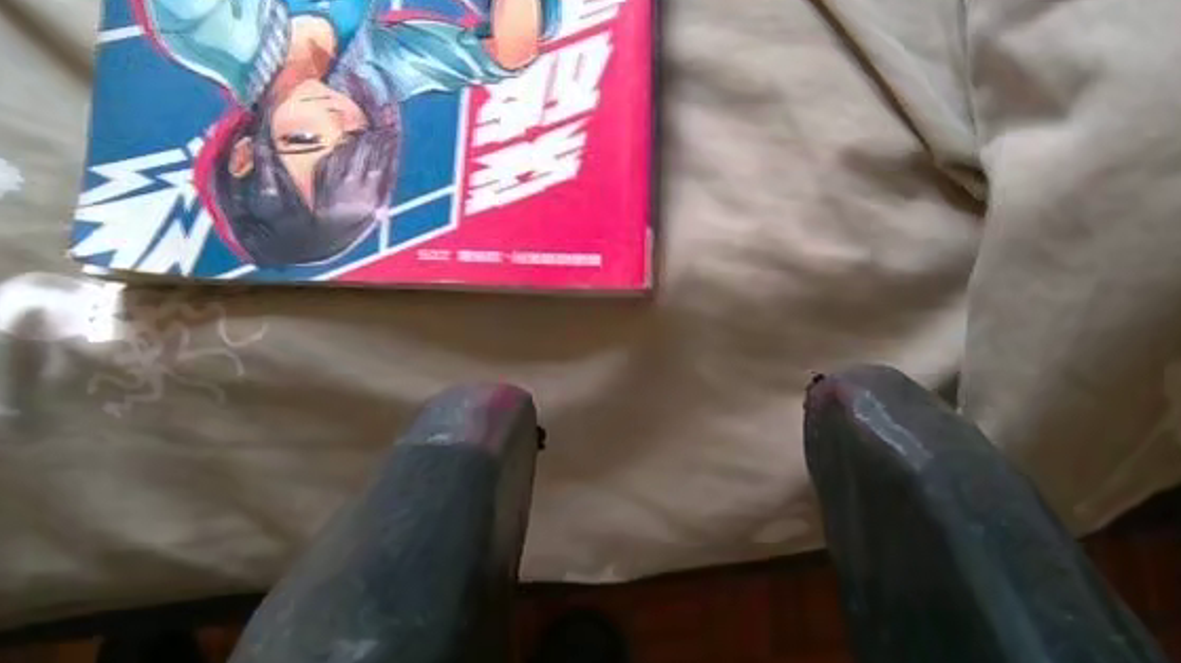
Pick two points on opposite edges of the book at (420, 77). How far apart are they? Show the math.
Physical size ≈ 14.9 cm
Opposite edges: (95, 75), (651, 80)
Size in pixels = sqrt((651 - 95)^2 + (80 - 75)^2) = 556 px
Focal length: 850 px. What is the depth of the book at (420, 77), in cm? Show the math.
Depth = focal length * physical size / size in pixels = 850 * 14.9 / 556 = 22.8 cm
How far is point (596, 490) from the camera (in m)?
0.262
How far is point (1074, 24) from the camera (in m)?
0.180
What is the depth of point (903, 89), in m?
0.231
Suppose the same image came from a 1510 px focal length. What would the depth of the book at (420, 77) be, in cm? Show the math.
Depth = focal length * physical size / size in pixels = 1510 * 14.9 / 556 = 40.5 cm
